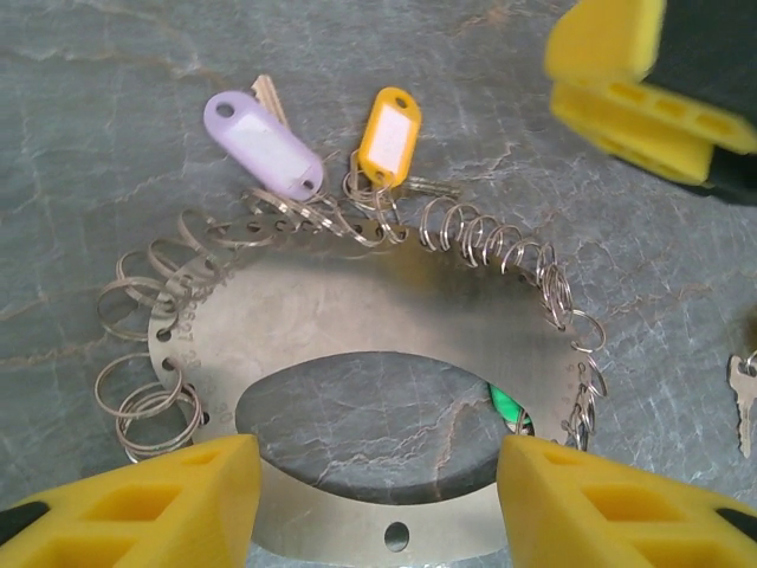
From the camera's view, to sweep the silver key at (x=742, y=373) away from the gripper, do you sweep to the left?
no

Reading the picture as a north-up map, is the silver key at (x=742, y=373) further south than the yellow-tagged key at (x=385, y=153)?
yes

Someone faces the lens and wants the yellow-tagged key at (x=385, y=153). Starting from the silver key at (x=742, y=373), which way should they reach, their right or left?
right

